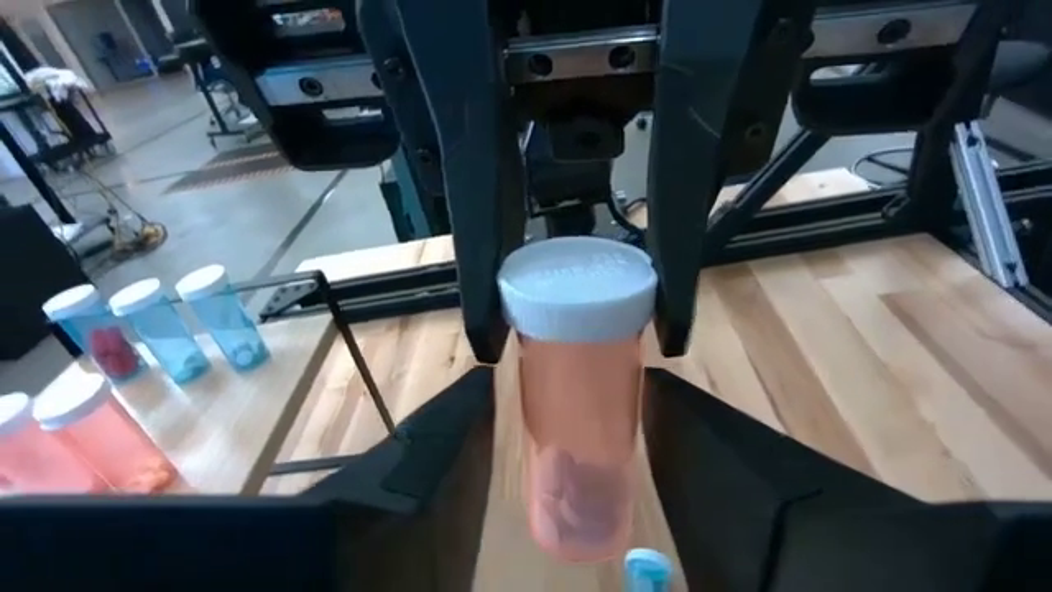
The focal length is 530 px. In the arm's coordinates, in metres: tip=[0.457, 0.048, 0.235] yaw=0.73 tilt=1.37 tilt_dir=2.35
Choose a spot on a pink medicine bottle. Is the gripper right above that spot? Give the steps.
Pink medicine bottle: at (576, 413)
Where the gripper would land: (578, 393)
Gap right in the image ≈ -0.001 m
Gap up in the image ≈ -0.004 m
Image right, in the arm's axes = (cos(yaw), sin(yaw)) = (cos(0.73), sin(0.73)) = (0.745, 0.667)
Image up, in the arm's axes = (-sin(yaw), cos(yaw)) = (-0.667, 0.745)
Move = gap right × image right + gap up × image up = -0.001 × (0.745, 0.667) + (-0.004) × (-0.667, 0.745) = (0.002, -0.004) m
New position = tip + move = (0.457, 0.048) + (0.002, -0.004) = (0.459, 0.044) m
Distance to move = √(0.002² + (-0.004)²) = 0.004 m
Lined up (within 0.02 m)? 0.004 < 0.02, so yes
